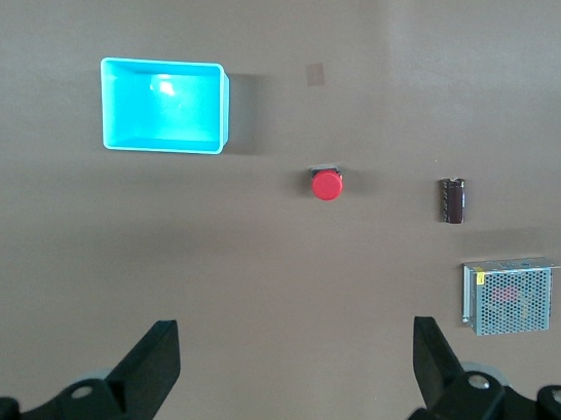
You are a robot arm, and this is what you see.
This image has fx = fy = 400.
(1) Is the red button located at the right of the gripper, in this picture?
a: Yes
b: No
Solution: a
(2) From the tips of the fingers, how far forward along the approach axis is the red button?
a: 0.20 m
b: 0.12 m
c: 0.34 m
d: 0.57 m
Solution: c
